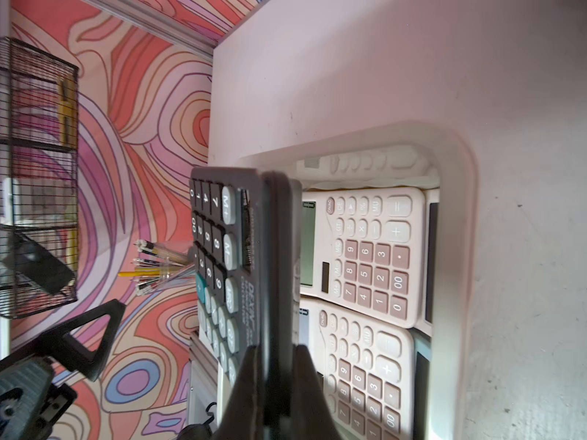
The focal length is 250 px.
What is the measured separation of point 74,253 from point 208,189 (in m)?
0.409

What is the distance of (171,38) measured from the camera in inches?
22.54

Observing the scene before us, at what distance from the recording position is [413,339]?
0.231m

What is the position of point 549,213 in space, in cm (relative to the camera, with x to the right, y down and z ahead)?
(19.4, -0.5, 19.8)

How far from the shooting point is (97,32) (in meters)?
0.485

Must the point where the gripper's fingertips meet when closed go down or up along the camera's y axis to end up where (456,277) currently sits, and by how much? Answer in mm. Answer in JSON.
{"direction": "up", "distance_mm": 26}

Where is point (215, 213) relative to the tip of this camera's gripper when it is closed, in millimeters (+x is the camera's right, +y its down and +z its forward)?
(-42, -54, 50)

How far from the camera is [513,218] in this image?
213mm

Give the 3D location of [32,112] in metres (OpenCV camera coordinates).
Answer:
(-0.416, -0.160, 0.370)

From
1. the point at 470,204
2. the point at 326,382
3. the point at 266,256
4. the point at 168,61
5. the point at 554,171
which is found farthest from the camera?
the point at 168,61

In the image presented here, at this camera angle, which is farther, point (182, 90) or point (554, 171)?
point (182, 90)

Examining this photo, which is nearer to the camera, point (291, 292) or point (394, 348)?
point (291, 292)

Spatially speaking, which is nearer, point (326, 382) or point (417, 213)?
point (417, 213)

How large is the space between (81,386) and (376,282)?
68.3cm

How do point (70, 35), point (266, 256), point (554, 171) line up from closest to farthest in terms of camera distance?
point (266, 256)
point (554, 171)
point (70, 35)

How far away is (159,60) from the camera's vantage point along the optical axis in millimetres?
567

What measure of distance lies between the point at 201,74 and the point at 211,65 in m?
0.039

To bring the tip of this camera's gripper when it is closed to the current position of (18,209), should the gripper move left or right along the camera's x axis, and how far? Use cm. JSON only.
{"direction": "left", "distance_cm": 38.3}

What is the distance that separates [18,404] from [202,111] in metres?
0.628

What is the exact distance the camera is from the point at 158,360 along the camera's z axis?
635 millimetres

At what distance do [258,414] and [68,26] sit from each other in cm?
70.1

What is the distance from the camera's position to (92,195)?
19.80 inches

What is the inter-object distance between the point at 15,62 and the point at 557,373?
70.8 centimetres

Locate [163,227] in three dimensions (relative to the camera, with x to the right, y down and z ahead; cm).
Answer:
(-32.9, 1.8, 60.6)

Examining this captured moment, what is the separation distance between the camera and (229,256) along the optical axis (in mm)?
121

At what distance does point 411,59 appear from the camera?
0.271 metres

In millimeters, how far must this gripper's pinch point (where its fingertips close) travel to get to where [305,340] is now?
239
